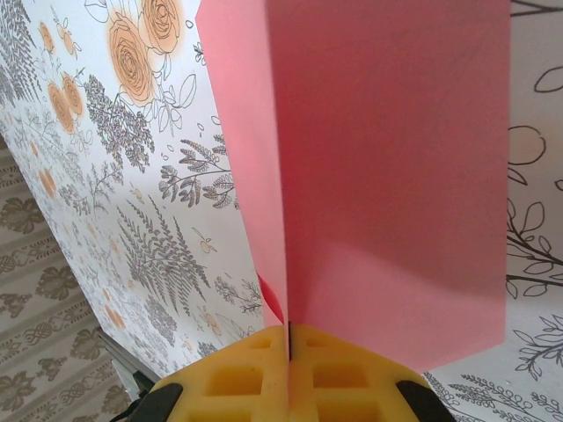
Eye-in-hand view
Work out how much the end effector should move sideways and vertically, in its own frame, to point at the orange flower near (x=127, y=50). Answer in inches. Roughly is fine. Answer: 3 inches left, then 3 inches up
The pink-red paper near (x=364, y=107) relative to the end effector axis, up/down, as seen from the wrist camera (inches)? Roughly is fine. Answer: 2 inches up
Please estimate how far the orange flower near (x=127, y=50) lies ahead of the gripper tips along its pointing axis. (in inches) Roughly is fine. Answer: 5 inches
